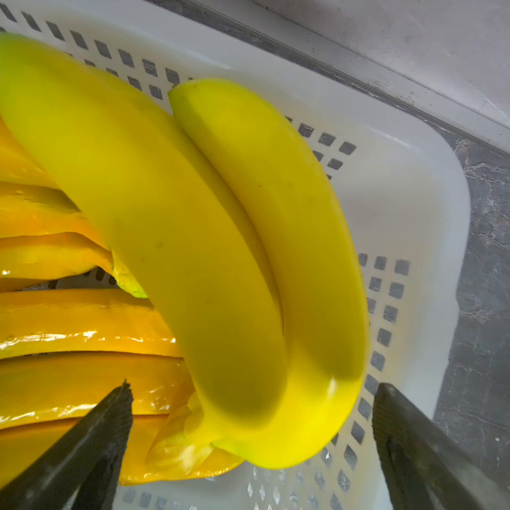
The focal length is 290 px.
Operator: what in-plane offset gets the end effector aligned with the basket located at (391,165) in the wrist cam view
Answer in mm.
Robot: 61 mm to the right and 60 mm up
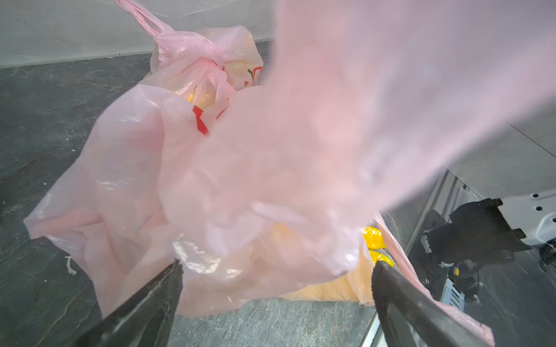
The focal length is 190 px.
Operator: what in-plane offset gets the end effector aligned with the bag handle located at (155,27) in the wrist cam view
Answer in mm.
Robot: 182 mm to the left and 130 mm up
